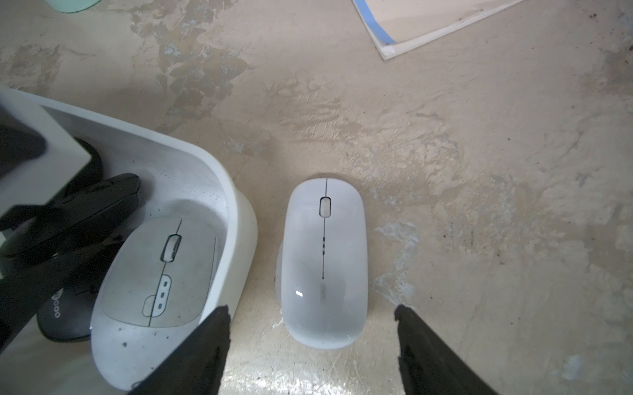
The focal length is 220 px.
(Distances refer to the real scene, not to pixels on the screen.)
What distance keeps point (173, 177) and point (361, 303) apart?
187mm

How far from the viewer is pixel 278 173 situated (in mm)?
194

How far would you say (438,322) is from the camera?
0.510 feet

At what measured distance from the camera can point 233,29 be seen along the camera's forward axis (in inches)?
9.28

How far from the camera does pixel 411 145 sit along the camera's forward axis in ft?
0.61

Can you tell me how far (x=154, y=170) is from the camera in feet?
0.67

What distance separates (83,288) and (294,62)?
242 millimetres

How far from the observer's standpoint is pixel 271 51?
0.732ft

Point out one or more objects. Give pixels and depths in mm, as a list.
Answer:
- white mouse (325,260): 143 mm

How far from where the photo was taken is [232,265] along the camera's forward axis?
12.6cm

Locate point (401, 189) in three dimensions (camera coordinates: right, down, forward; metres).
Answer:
(0.071, -0.005, 0.178)

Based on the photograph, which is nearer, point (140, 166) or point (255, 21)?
point (140, 166)

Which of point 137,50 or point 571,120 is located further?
point 137,50

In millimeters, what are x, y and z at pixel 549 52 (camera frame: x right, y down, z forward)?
(200, -113, 187)

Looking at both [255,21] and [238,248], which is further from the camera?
[255,21]

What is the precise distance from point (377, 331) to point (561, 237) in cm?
14.5

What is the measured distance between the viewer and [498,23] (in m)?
0.20

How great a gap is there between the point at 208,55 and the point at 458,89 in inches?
9.59
